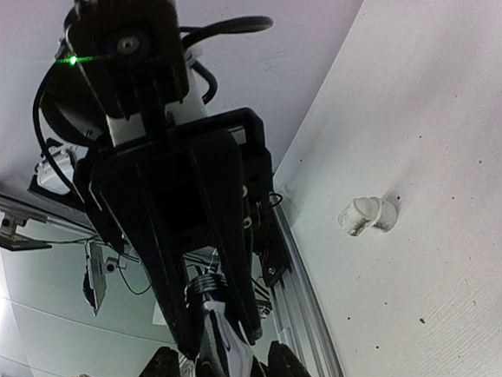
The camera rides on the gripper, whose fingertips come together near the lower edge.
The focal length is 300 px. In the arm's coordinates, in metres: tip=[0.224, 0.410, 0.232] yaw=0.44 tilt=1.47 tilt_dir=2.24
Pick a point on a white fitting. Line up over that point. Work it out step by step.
White fitting: at (373, 212)
Going straight down, the gripper lands at: (485, 357)
Offset right in the picture ~ -0.026 m
Offset up in the picture ~ 0.189 m
Picture right, in the arm's axes = (cos(yaw), sin(yaw)) = (cos(0.44), sin(0.44)) = (0.905, 0.426)
Picture up, in the arm's axes = (-sin(yaw), cos(yaw)) = (-0.426, 0.905)
Move = offset right * picture right + offset up * picture up = -0.026 * (0.905, 0.426) + 0.189 * (-0.426, 0.905) = (-0.104, 0.160) m
Target = tip + move = (0.224, 0.410) + (-0.104, 0.160) = (0.120, 0.570) m
Distance to move = sqrt((-0.104)**2 + 0.160**2) = 0.191 m
Lined up before moving (within 0.02 m)? 0.191 >= 0.02, so no
